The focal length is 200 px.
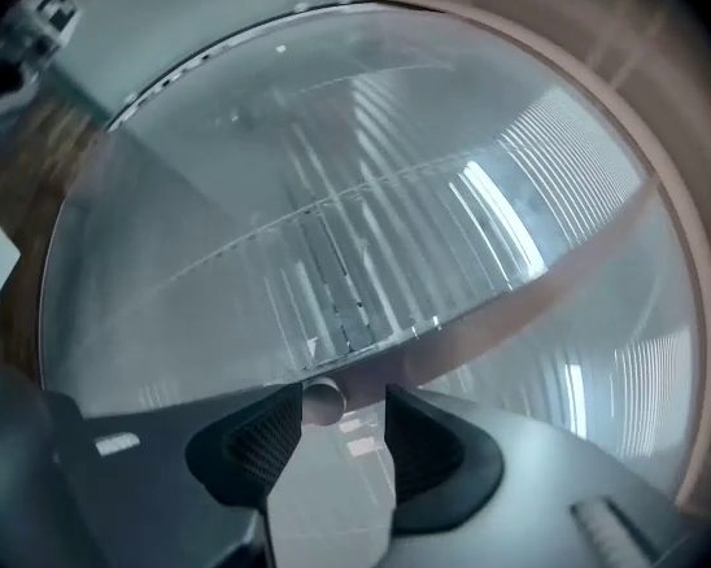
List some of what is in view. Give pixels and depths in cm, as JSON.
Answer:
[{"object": "small round metal knob", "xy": [321, 401], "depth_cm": 11.8}]

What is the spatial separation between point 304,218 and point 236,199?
4.02 inches

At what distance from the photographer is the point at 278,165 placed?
8.63 inches

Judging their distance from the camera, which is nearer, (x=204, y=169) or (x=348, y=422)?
(x=348, y=422)

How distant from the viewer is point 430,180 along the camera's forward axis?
20.1 centimetres

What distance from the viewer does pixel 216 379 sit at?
0.509 feet

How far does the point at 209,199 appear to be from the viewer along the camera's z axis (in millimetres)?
215

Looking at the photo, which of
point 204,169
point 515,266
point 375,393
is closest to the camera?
point 375,393

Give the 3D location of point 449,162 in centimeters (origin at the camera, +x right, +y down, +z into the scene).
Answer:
(11.6, -14.8, 20.7)

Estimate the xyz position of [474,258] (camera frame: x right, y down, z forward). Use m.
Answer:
(0.113, -0.025, 0.172)

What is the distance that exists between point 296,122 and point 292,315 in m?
0.280

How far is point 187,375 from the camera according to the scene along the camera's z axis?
15.8 cm

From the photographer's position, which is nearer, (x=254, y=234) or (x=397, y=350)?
(x=397, y=350)

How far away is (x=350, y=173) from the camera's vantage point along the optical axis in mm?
209

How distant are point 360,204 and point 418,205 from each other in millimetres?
61

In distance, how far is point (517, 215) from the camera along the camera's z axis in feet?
0.600

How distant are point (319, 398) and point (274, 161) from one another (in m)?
0.273

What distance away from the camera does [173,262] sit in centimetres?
19.7
